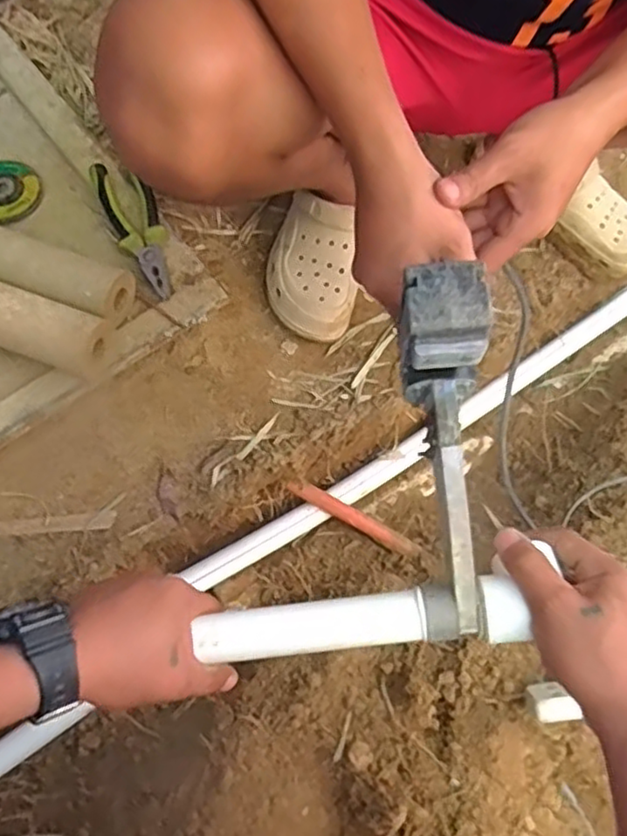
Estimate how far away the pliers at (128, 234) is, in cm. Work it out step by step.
Edge pixels: (100, 163), (160, 301)
Actual size across the view ≈ 17.0 cm
Size in pixels = √((160 - 100)² + (301 - 163)²) = 150 px
Focal length ≈ 660 px
Distance from the camera = focal length × actual size / size in pixels = 660 × 17.0 / 150 = 74.8 cm
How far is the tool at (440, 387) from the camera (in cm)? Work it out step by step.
Edge pixels: (462, 261), (462, 636)
Actual size across the view ≈ 24.2 cm
Size in pixels = 636 - 261 = 375 px
Distance from the camera = focal length × actual size / size in pixels = 660 × 24.2 / 375 = 42.6 cm
